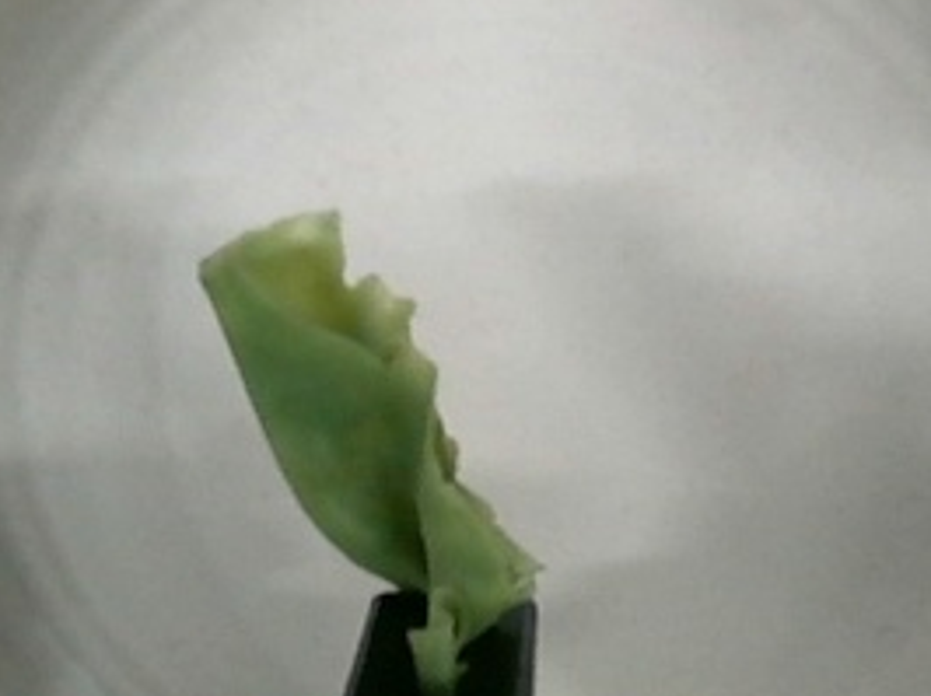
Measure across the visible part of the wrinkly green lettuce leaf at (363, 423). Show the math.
True span ~ 4.9 cm
Opposite edges: (269, 227), (468, 640)
Apparent span = sqrt((468 - 269)**2 + (640 - 227)**2) = 458 px
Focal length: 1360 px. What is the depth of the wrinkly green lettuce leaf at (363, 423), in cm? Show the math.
Depth = focal length * true span / apparent span = 1360 * 4.9 / 458 = 14.6 cm
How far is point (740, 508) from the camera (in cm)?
21.4
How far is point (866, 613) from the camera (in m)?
0.218
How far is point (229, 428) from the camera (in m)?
0.210
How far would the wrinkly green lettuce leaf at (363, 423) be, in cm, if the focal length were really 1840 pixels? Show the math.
Depth = focal length * true span / apparent span = 1840 * 4.9 / 458 = 19.7 cm
